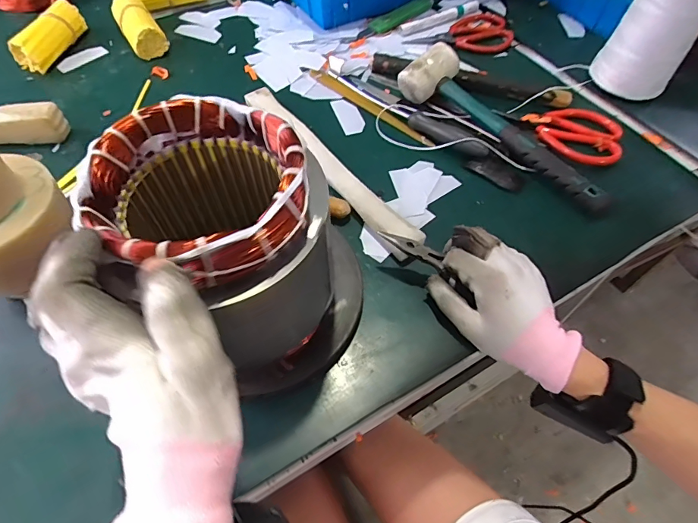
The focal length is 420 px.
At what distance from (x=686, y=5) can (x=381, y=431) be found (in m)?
0.579

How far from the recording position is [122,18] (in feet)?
1.937

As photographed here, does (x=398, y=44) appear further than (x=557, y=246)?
Yes

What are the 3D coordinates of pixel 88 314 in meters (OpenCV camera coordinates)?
(-0.114, 0.023, 0.185)

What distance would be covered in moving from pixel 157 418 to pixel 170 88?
509 mm

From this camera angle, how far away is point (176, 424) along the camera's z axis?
0.573 ft

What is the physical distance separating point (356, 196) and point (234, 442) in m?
0.299

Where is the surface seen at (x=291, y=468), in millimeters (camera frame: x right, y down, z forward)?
(-44, 159, 325)

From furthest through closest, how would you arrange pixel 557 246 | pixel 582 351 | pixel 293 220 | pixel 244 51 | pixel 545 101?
pixel 244 51
pixel 545 101
pixel 557 246
pixel 582 351
pixel 293 220

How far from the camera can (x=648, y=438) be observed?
324 millimetres

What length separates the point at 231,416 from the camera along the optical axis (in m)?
0.186

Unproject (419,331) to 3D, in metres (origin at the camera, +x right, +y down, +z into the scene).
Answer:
(0.065, 0.064, 0.385)

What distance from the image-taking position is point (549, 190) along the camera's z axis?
1.510 feet

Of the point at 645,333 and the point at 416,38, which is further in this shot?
the point at 645,333

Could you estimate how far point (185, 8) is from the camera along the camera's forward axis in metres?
0.675

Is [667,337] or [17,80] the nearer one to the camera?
[17,80]

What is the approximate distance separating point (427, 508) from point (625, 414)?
10.35 inches

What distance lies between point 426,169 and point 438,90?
0.117 meters

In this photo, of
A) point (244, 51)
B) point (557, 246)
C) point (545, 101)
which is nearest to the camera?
point (557, 246)

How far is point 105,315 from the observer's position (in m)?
0.187

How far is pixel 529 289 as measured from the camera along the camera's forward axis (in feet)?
1.183

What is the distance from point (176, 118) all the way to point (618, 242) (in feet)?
1.434

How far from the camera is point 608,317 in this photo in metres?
1.326
